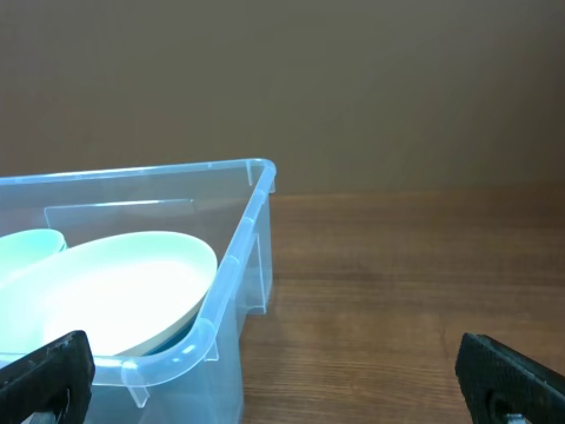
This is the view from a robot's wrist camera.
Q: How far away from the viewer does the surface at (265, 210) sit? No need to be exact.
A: Roughly 34 centimeters.
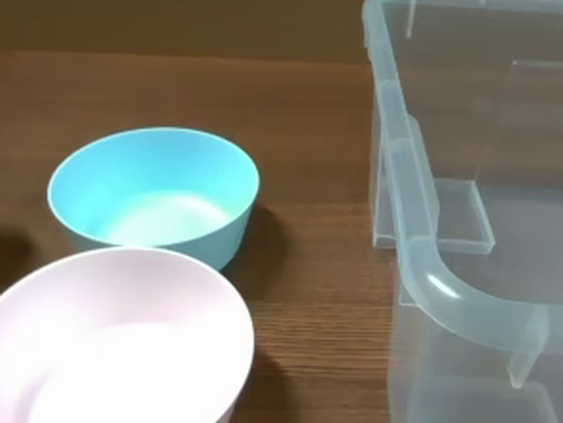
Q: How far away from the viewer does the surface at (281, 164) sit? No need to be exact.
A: Roughly 46 centimeters.
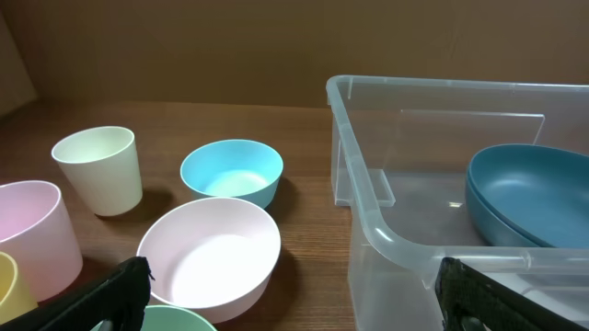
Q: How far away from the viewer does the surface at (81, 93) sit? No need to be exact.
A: Roughly 62 centimeters.
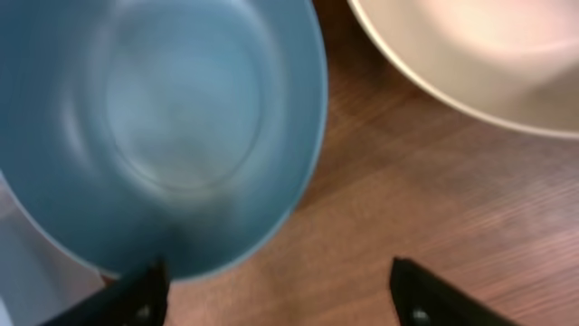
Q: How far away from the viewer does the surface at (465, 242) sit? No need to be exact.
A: Roughly 17 centimeters.
